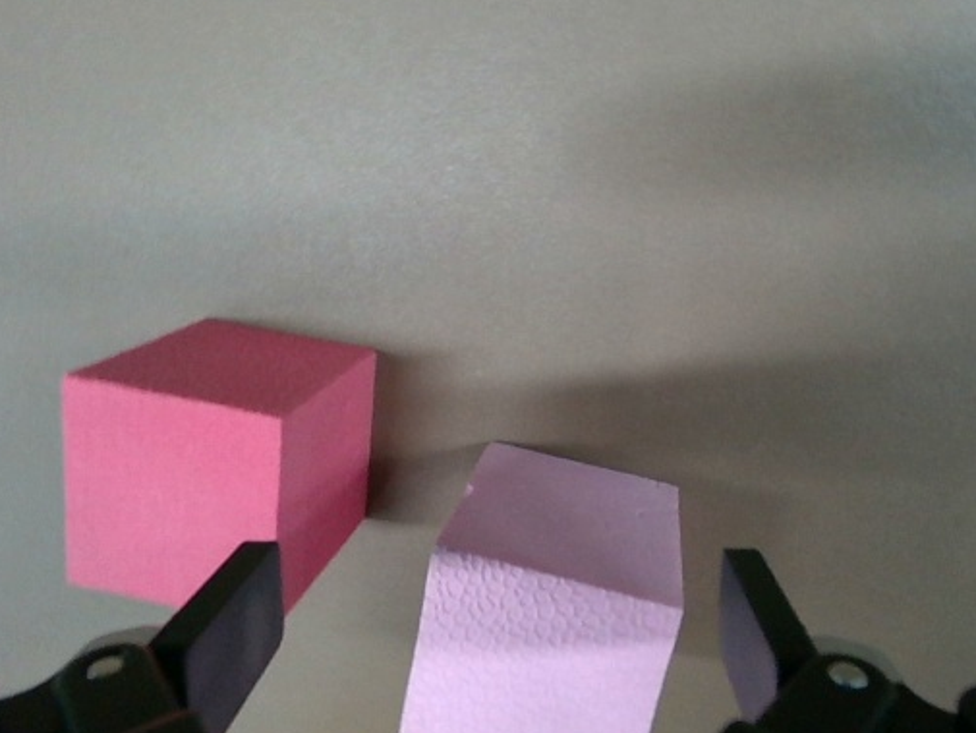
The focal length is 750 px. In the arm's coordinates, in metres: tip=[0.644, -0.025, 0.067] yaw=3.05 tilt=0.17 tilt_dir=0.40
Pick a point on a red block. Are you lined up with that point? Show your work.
Red block: at (215, 463)
Spot straight below the gripper: (519, 544)
Gap right in the image ≈ -0.074 m
Gap up in the image ≈ 0.021 m
Image right, in the arm's axes = (cos(yaw), sin(yaw)) = (cos(3.05), sin(3.05)) = (-0.996, 0.091)
Image up, in the arm's axes = (-sin(yaw), cos(yaw)) = (-0.091, -0.996)
Move = gap right × image right + gap up × image up = -0.074 × (-0.996, 0.091) + 0.021 × (-0.091, -0.996) = (0.072, -0.028) m
Goal = tip + move = (0.644, -0.025) + (0.072, -0.028) = (0.716, -0.053) m
Length of the move = √(0.072² + (-0.028)²) = 0.077 m
Lined up (within 0.02 m)? 0.077 ≥ 0.02, so no
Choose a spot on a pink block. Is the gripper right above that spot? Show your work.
Pink block: at (544, 625)
Spot straight below the gripper: (519, 544)
Gap right in the image ≈ 0.007 m
Gap up in the image ≈ -0.016 m
Image right, in the arm's axes = (cos(yaw), sin(yaw)) = (cos(3.05), sin(3.05)) = (-0.996, 0.091)
Image up, in the arm's axes = (-sin(yaw), cos(yaw)) = (-0.091, -0.996)
Move = gap right × image right + gap up × image up = 0.007 × (-0.996, 0.091) + (-0.016) × (-0.091, -0.996) = (-0.006, 0.017) m
Goal = tip + move = (0.644, -0.025) + (-0.006, 0.017) = (0.638, -0.008) m
Length of the move = √((-0.006)² + 0.017²) = 0.018 m
Lined up (within 0.02 m)? 0.018 < 0.02, so yes
